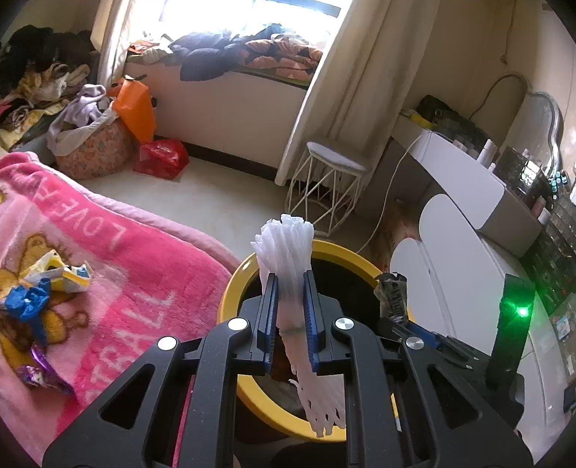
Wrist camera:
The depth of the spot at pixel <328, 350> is 7.0 centimetres.
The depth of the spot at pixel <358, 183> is 104.0 centimetres.
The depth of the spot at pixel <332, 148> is 104.7 centimetres.
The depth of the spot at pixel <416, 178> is 123.8 centimetres.
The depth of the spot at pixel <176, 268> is 26.8 centimetres.
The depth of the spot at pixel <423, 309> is 55.3 centimetres.
